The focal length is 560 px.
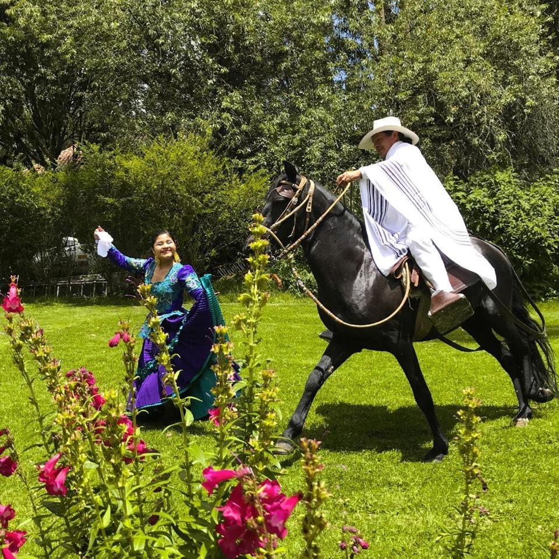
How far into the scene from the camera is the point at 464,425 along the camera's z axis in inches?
65.6

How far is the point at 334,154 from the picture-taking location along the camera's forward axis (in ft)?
57.6

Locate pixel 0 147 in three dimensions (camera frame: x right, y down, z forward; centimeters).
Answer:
(-1261, -598, 2511)

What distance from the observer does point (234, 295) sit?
52.5ft

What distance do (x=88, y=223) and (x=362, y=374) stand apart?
11.2 m

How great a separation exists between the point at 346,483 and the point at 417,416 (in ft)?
6.40

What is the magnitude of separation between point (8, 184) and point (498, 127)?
14930 millimetres

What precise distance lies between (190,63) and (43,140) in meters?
9.66

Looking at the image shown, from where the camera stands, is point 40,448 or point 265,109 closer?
point 40,448

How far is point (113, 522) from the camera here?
190 centimetres

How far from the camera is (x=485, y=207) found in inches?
614

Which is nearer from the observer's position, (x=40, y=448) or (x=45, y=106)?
(x=40, y=448)

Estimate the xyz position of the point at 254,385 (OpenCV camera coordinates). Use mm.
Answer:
(-90, 377, 1975)

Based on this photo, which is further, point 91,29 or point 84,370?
point 91,29

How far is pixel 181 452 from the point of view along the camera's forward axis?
480cm

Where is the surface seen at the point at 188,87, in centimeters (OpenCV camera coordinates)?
(-305, -645, 1862)

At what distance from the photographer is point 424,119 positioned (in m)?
17.6

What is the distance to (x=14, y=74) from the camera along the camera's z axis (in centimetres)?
2073

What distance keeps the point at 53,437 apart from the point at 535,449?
12.8 feet

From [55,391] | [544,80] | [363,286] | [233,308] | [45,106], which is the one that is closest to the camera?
[55,391]

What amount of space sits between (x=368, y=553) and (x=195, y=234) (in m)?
13.9

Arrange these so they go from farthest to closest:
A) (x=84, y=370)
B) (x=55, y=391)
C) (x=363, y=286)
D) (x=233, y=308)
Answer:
(x=233, y=308)
(x=363, y=286)
(x=84, y=370)
(x=55, y=391)

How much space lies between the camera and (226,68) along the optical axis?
18516mm
